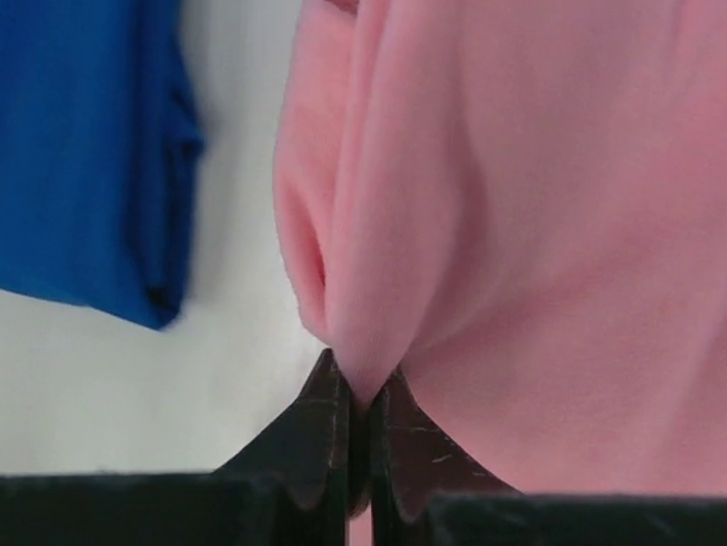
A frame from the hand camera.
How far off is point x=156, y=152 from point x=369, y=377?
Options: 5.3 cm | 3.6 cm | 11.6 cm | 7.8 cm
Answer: 11.6 cm
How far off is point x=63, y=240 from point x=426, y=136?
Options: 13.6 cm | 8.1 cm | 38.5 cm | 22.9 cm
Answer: 13.6 cm
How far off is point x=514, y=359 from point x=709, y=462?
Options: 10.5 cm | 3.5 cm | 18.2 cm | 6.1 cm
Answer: 6.1 cm
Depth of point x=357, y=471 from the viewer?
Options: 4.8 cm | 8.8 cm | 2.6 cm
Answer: 8.8 cm
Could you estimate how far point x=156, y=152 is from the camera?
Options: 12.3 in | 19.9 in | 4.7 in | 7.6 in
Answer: 7.6 in
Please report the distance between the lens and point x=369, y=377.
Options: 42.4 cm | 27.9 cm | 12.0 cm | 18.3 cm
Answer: 12.0 cm
